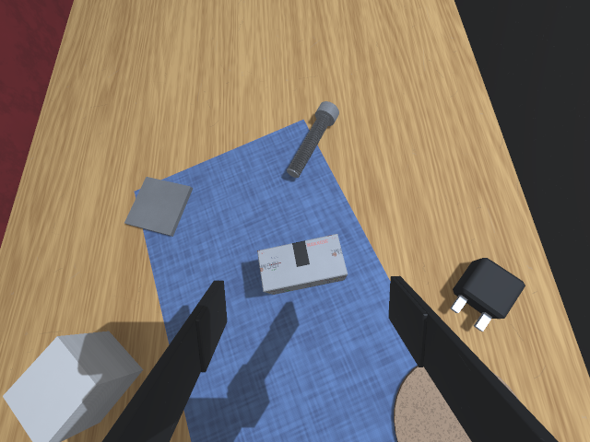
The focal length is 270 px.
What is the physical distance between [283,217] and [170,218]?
126 mm

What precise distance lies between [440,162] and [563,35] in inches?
19.89

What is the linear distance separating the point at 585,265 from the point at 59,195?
0.865 meters

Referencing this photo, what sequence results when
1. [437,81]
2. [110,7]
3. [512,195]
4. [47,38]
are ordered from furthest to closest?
[47,38]
[110,7]
[437,81]
[512,195]

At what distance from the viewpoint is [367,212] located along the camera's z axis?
0.926 feet

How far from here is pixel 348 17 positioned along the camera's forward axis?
1.221 feet

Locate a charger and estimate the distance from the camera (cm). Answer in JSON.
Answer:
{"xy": [487, 291], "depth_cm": 22.5}

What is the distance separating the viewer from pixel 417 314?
11.0 centimetres

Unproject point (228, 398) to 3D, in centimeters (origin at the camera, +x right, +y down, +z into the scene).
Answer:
(-6.0, 16.0, 24.3)

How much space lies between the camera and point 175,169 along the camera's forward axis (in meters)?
0.325

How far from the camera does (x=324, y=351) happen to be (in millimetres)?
246

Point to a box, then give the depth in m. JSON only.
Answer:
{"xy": [301, 264], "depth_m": 0.224}

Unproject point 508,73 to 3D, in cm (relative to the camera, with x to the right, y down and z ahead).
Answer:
(52.1, -36.1, 65.7)

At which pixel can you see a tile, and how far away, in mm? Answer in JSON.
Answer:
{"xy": [159, 205], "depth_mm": 306}

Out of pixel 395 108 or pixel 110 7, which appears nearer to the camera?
pixel 395 108

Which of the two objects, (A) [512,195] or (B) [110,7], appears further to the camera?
(B) [110,7]

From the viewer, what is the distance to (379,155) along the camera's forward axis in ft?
0.989

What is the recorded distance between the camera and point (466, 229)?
26.6 centimetres

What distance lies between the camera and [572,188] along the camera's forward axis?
52.1 cm

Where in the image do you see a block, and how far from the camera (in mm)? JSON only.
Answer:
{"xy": [71, 386], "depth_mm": 208}

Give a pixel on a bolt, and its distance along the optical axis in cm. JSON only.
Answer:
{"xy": [313, 136], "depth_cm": 29.6}

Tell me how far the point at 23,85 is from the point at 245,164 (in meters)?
0.526
